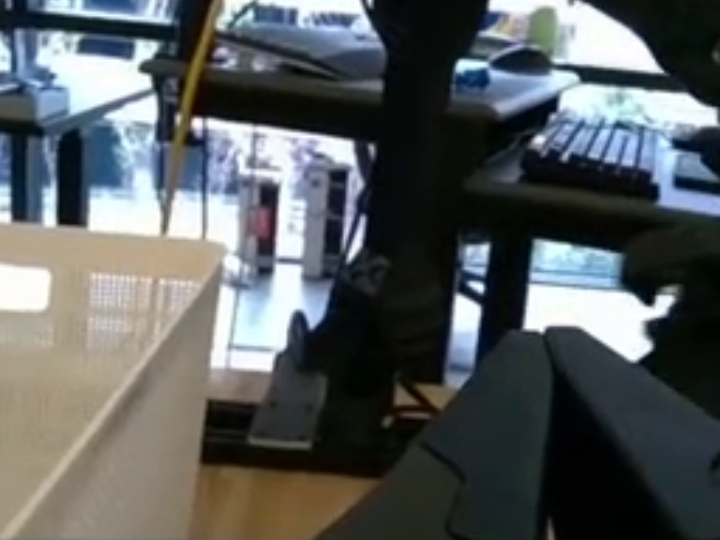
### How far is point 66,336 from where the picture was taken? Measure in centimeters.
59.6cm

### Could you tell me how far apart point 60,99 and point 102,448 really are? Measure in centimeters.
186.9cm

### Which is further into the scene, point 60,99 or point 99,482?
point 60,99

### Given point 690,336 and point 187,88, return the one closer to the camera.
point 690,336

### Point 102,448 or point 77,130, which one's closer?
point 102,448

